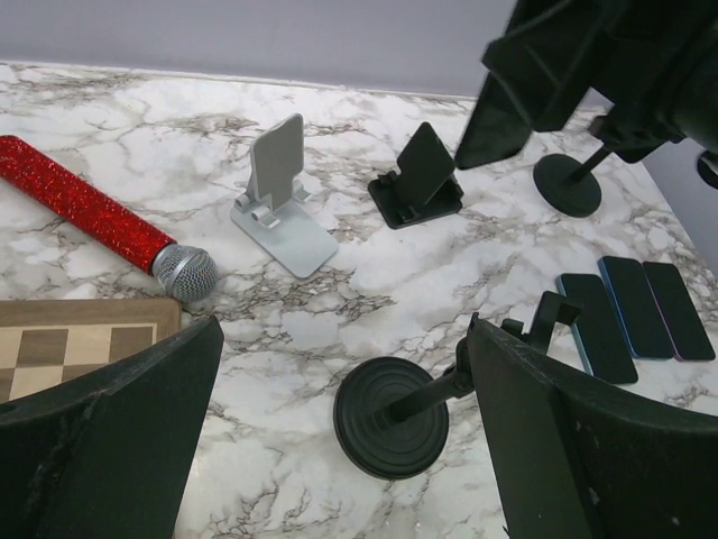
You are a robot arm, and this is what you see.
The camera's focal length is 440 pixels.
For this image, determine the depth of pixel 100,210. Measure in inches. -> 15.5 inches
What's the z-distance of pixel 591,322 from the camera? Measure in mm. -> 545 millimeters
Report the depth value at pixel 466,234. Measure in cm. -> 56.2 centimeters
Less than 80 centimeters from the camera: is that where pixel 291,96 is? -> Yes
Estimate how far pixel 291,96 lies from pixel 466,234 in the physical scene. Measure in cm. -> 29.5 centimeters
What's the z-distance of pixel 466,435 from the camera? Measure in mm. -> 435 millimeters
